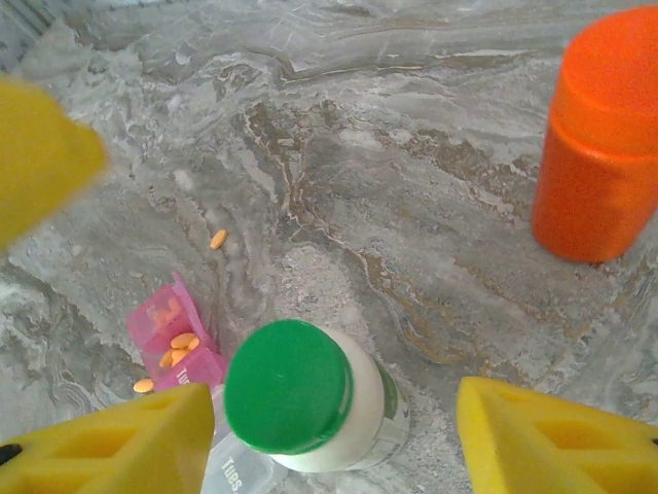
If I'm looking into the lens and want the orange bottle at x=597, y=184 moved next to the orange pill at x=181, y=342, do I move it to my right or left? -> Right.
Suppose a light puff of air blows the orange pill at x=181, y=342 slightly toward the camera's right. Do the orange pill at x=181, y=342 and the white bottle at x=309, y=400 end up closer together or further apart? -> Closer together.
Measuring how far the orange bottle at x=597, y=184 is from the green cap at x=289, y=388, with the tape's end hooked on the green cap at x=289, y=388, which way does the tape run across the photo: left or right? -> Right.
Would a stick that only spans the distance from the camera to the white bottle at x=309, y=400 be long enough to touch the orange pill at x=181, y=342 from the camera? -> No.
Suppose the orange pill at x=181, y=342 and the orange bottle at x=597, y=184 were aligned directly in front of the lens, one behind the other. Which would hide the other, the orange pill at x=181, y=342 or the orange bottle at x=597, y=184? -> The orange bottle.
